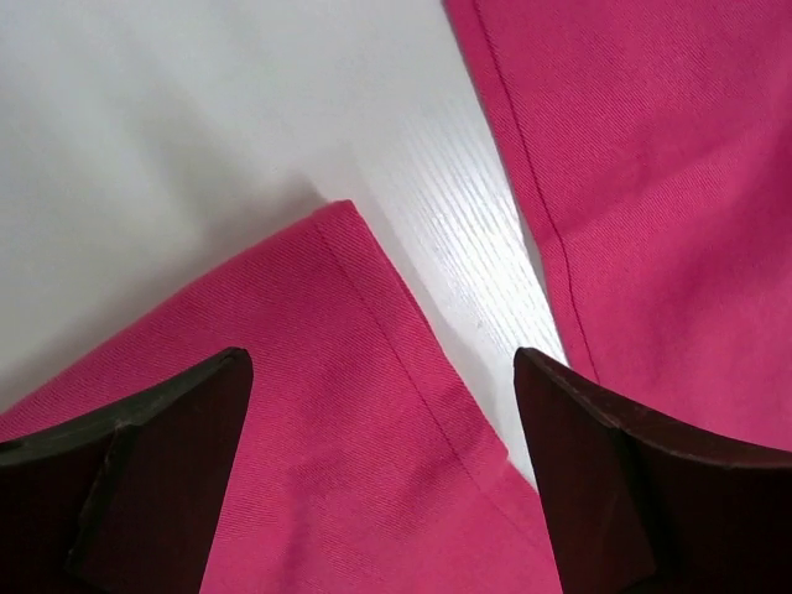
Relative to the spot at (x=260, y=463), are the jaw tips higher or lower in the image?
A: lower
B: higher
B: higher
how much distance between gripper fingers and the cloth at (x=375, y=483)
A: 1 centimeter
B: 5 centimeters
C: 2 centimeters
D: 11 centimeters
D: 11 centimeters
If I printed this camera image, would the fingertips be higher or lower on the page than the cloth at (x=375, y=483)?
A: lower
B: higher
B: higher
